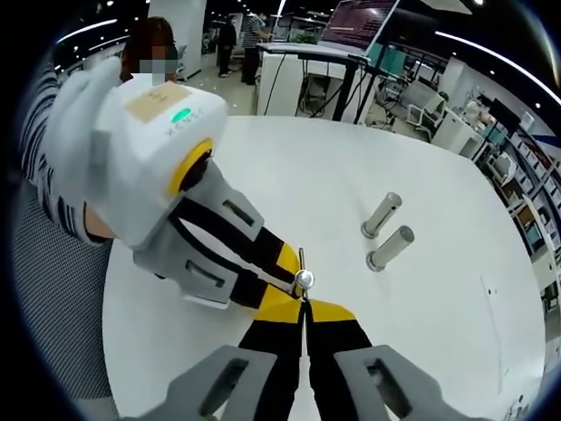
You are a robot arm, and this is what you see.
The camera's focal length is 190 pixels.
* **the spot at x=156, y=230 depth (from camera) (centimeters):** 8.6
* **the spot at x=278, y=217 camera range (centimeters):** 22.7
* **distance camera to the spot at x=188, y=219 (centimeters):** 11.7
